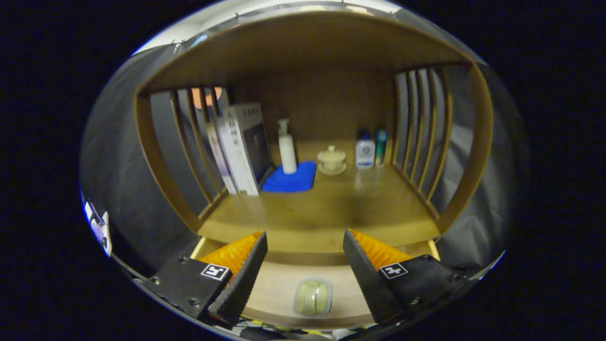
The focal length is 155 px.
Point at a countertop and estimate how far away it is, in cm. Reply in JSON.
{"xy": [322, 213], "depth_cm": 33.0}
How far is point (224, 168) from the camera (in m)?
0.379
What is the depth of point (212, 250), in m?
0.288
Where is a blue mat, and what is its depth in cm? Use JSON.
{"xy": [291, 178], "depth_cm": 45.7}
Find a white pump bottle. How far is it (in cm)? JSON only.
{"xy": [286, 148], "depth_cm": 46.0}
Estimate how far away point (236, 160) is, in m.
0.363
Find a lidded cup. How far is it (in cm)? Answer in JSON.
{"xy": [331, 160], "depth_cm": 44.0}
